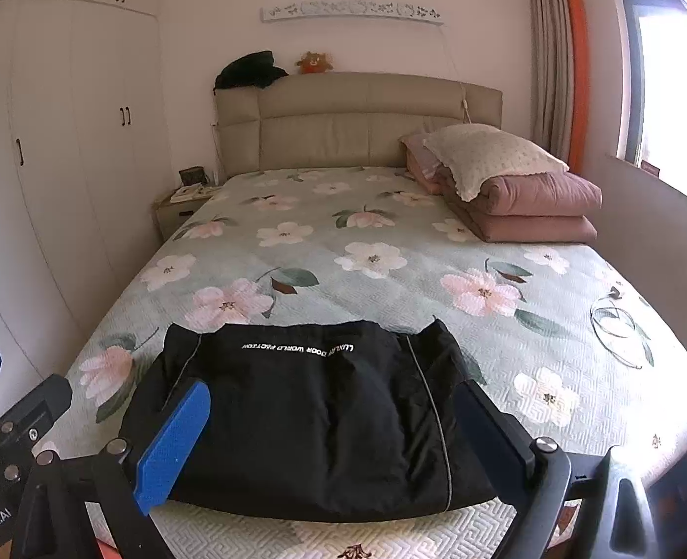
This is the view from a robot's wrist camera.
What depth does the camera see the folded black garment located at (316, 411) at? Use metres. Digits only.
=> 0.344
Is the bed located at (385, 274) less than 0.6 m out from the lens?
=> no
